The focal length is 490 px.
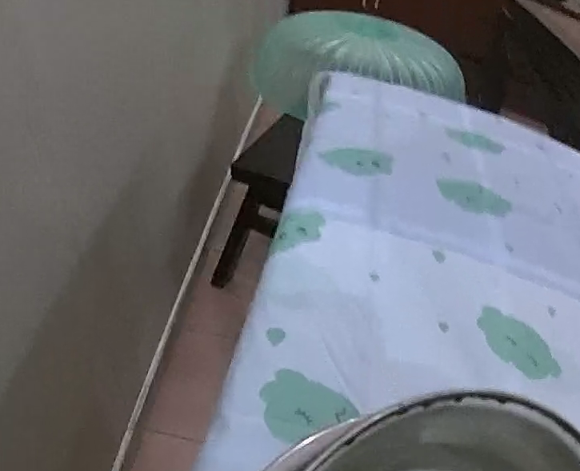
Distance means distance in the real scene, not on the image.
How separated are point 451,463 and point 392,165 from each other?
323 millimetres

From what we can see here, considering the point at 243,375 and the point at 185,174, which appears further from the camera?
the point at 185,174

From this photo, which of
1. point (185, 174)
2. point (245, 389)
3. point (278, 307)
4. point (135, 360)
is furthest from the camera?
point (185, 174)

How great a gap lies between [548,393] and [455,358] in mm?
72

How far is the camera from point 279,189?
95.2 cm

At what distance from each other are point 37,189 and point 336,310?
0.335 m

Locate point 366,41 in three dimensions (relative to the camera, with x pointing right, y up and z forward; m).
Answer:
(0.199, 0.484, 1.136)

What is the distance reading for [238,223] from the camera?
1.197 metres

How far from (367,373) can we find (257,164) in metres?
0.742

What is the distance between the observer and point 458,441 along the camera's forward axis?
139 millimetres

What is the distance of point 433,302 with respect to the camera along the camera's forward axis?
317mm

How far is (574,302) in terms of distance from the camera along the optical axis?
345mm

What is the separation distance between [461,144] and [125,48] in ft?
1.424

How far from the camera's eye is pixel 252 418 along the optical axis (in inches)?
9.39

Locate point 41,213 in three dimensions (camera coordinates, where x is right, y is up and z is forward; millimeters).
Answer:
(-255, 35, 469)

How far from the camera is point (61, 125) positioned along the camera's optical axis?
481mm

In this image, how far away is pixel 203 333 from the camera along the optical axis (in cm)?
116.4

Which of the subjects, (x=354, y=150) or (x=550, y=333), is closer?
(x=550, y=333)

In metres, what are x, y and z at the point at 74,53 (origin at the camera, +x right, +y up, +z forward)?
(-0.221, 0.215, 0.483)

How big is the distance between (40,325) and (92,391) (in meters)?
0.217

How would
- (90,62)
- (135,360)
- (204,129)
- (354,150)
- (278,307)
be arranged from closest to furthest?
(278,307), (354,150), (90,62), (135,360), (204,129)

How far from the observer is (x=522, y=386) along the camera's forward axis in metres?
0.280

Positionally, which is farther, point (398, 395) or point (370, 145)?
point (370, 145)
